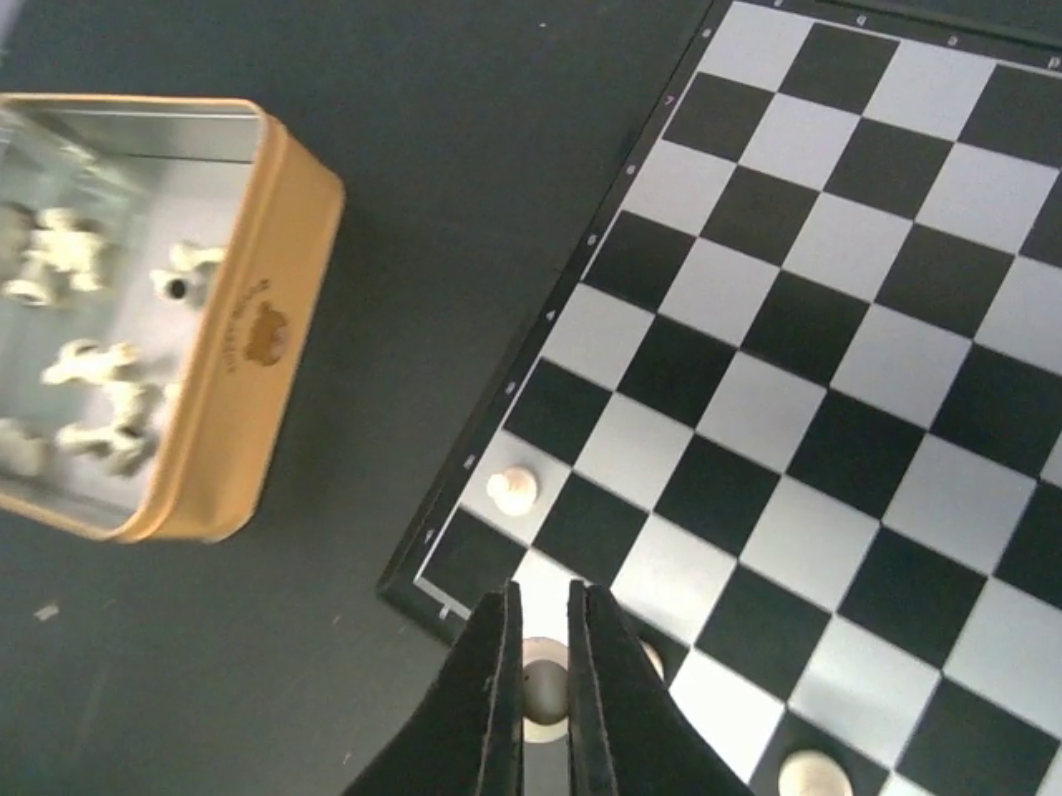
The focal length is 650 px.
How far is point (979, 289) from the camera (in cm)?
20.4
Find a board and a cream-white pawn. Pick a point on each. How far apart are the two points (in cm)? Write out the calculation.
Board: pixel (775, 402), depth ≈ 21.5 cm
Cream-white pawn: pixel (510, 488), depth ≈ 22.6 cm
Difference in the image plane ≈ 9.3 cm
Depth difference = 22.6 - 21.5 = 1.1 cm
Distance = sqrt(difference in the image plane^2 + depth difference^2) = sqrt(9.3^2 + 1.1^2) = 9.4 cm
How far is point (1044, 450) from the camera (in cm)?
19.0
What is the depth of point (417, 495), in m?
0.264
